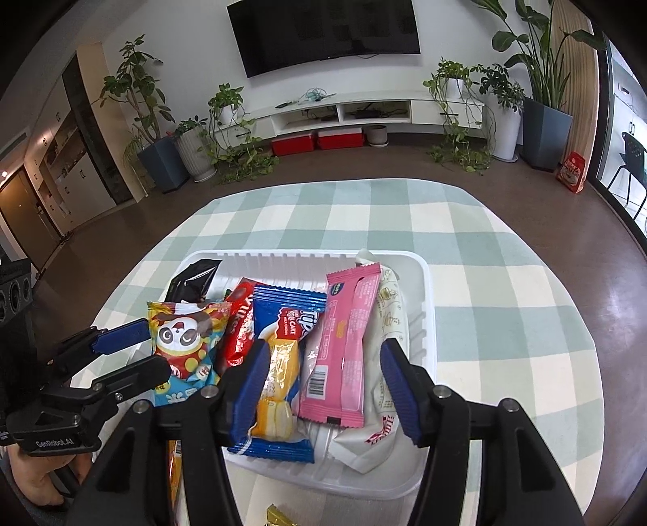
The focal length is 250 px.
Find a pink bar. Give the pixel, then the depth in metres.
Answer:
(347,344), 0.154 metres

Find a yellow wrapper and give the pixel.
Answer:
(279, 517)

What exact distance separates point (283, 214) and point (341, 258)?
153mm

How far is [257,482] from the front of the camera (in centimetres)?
13.1

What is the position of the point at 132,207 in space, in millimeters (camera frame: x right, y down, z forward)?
(-2112, -805, 2046)

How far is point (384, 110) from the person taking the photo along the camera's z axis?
4.889 ft

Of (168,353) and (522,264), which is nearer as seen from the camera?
(168,353)

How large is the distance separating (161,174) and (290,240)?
2.233 m

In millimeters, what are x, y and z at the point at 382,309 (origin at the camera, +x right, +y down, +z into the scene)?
(40, 20, 168)

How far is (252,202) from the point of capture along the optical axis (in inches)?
14.94

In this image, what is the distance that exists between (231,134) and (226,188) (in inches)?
17.87

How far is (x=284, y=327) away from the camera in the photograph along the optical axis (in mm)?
168

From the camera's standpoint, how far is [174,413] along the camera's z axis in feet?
0.214

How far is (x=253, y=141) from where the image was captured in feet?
5.122

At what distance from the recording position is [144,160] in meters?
1.611

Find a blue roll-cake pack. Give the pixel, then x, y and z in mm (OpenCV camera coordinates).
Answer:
(286,348), at (-25, 45, 160)

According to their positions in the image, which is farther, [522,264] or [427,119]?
[427,119]

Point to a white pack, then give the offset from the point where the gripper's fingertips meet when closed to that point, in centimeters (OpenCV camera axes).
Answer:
[384,324], offset (3.9, -0.7, 3.2)

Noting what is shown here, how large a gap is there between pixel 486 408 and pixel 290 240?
0.270m

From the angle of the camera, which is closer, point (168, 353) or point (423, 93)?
point (168, 353)

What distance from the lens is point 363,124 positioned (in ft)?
4.915
